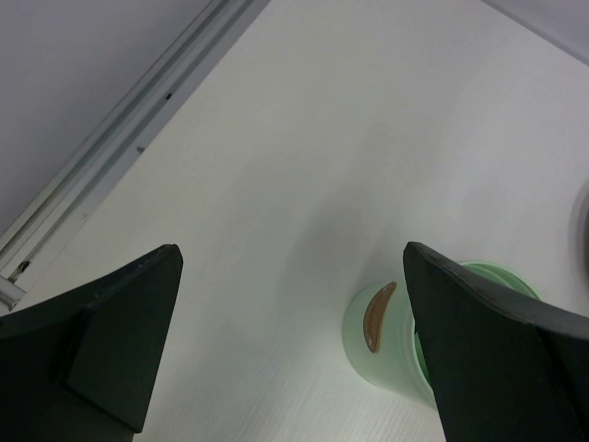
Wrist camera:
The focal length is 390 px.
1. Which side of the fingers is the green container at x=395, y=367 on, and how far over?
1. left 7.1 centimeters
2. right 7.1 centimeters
2
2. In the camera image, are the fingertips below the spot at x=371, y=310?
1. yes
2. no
2
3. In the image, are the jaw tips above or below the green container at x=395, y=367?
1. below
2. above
2
